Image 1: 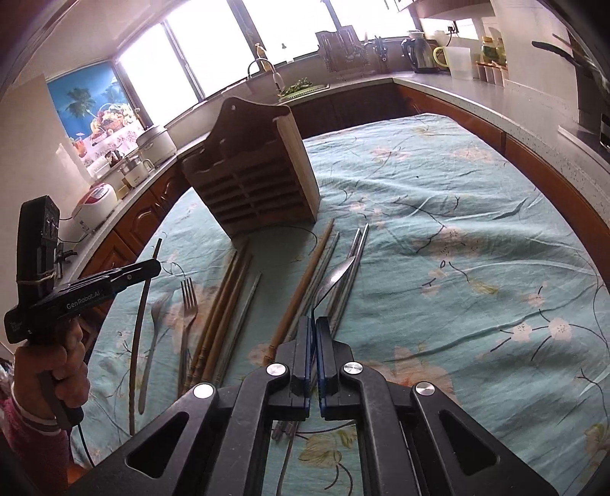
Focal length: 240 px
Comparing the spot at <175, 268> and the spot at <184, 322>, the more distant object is the spot at <175, 268>.
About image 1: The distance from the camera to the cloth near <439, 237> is 8 inches.
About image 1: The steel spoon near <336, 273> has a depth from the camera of 8 inches.
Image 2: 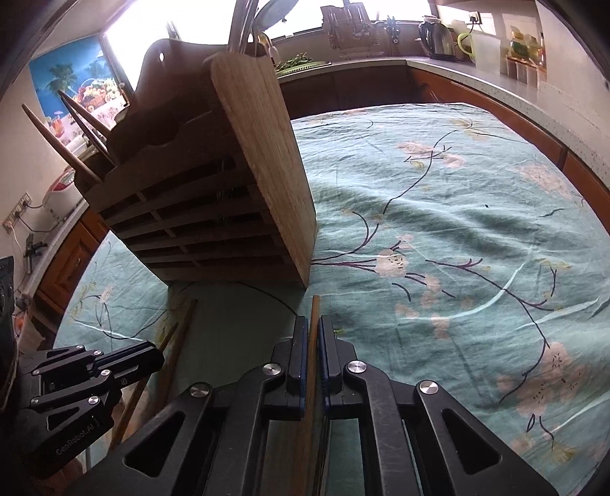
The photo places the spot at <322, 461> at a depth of 3 inches.
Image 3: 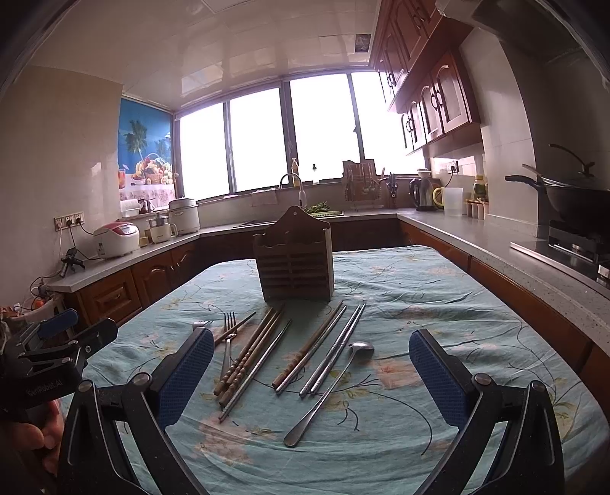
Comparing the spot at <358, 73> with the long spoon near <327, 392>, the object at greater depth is the spot at <358, 73>.
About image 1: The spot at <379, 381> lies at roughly 3 inches from the camera.
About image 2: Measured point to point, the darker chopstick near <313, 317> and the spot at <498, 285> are 4 inches apart.
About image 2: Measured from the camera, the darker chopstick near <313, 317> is 5 inches away.
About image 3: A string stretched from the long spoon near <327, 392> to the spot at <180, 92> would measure 97 inches.
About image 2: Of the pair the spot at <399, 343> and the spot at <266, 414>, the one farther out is the spot at <399, 343>.
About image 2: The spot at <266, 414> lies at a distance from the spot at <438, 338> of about 3 inches.
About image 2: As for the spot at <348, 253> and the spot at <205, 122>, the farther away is the spot at <348, 253>.
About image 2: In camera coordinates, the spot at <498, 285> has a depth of 4 inches.
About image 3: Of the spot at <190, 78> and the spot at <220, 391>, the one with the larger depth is the spot at <190, 78>.
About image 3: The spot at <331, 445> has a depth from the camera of 6 inches.
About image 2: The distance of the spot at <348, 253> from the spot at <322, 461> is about 5 inches.
